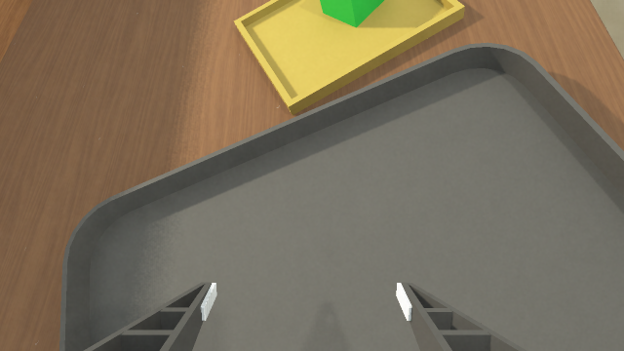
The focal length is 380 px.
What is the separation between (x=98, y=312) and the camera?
23.8 centimetres

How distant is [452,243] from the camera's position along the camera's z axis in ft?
0.674

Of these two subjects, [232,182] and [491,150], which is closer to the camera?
[491,150]

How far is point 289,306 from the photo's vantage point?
0.211 meters

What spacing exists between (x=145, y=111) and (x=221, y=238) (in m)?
0.147

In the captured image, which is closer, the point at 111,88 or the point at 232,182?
the point at 232,182

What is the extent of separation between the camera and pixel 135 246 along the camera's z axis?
0.255 meters

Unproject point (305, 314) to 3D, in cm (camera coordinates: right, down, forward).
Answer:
(-0.3, 7.5, 20.7)

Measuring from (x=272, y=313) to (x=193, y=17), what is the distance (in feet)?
0.954

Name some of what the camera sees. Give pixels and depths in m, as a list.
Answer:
- tray (375, 213): 0.224 m

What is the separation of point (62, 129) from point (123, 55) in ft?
0.292

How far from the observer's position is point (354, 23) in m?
0.299

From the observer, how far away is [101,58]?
37.1cm

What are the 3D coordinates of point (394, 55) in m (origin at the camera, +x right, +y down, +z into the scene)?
(0.060, -0.088, 0.279)

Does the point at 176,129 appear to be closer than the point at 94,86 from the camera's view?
Yes

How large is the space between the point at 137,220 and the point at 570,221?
0.262m

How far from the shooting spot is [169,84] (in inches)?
12.95

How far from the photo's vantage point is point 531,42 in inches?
10.14
